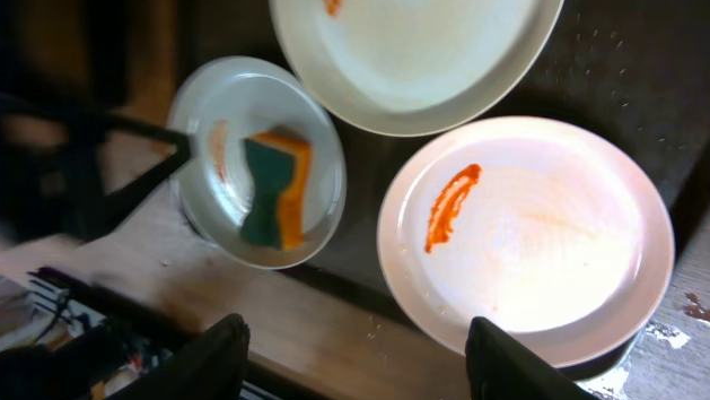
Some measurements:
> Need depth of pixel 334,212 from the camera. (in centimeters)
Roughly 32.4 cm from the viewpoint.
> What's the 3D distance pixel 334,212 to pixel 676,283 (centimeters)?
It's about 24.9 cm.
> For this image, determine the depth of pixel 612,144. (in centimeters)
The depth is 23.6 cm.
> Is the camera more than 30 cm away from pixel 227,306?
Yep.
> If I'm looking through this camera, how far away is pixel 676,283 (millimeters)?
The depth is 240 mm.
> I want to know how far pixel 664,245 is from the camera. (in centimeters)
Approximately 23.3 cm.
